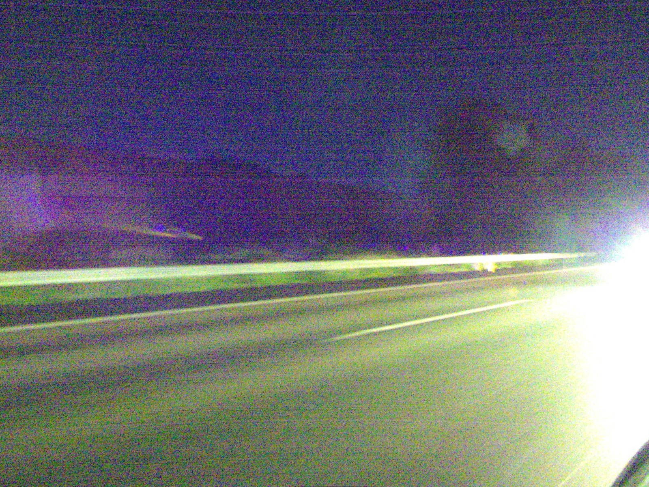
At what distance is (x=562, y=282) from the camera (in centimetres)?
1497

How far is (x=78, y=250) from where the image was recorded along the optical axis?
1430 centimetres

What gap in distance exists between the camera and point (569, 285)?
13.5 metres

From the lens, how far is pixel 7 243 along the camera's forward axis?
1324 centimetres

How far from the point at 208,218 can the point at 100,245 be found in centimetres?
460

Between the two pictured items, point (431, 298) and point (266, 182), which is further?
point (266, 182)

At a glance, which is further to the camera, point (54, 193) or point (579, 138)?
point (579, 138)

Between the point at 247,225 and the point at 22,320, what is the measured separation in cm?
1228

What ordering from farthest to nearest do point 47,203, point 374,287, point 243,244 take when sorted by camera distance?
point 243,244 → point 47,203 → point 374,287

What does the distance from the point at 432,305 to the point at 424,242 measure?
18051 millimetres

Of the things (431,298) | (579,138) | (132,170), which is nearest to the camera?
(431,298)

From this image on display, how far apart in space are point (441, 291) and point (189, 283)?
892cm

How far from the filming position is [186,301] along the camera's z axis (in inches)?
385

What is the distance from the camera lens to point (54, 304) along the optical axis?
9421 millimetres

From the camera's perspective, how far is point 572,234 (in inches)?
1850

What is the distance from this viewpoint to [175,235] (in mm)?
16985

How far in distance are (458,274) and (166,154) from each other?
13.6 m

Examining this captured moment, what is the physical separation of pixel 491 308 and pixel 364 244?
1475 centimetres

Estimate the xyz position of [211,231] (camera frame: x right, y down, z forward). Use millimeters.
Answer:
(-4981, -499, 17958)

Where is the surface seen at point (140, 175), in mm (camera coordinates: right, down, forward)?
(-7425, -2656, 16542)

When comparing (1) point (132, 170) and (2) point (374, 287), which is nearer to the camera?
(2) point (374, 287)

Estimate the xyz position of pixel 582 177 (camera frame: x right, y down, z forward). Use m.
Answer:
(26.63, -6.52, 40.62)

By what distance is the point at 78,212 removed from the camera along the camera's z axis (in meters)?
15.2
